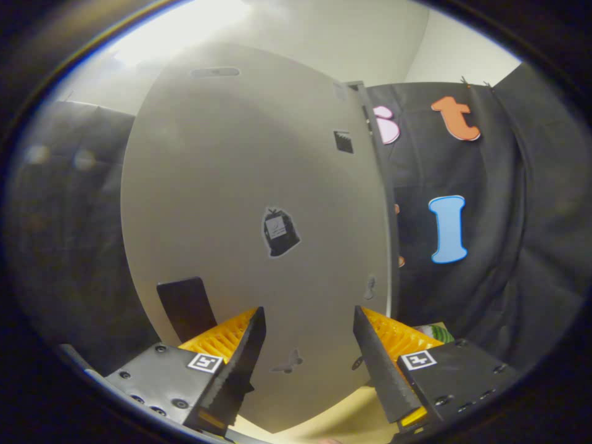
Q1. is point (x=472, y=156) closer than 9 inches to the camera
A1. No

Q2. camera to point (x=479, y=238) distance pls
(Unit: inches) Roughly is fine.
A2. 22

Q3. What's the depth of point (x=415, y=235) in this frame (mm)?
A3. 705

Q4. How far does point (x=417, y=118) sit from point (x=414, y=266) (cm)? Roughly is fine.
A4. 73

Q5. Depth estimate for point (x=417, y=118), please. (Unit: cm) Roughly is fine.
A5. 64

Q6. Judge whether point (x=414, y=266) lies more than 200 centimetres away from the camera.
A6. No

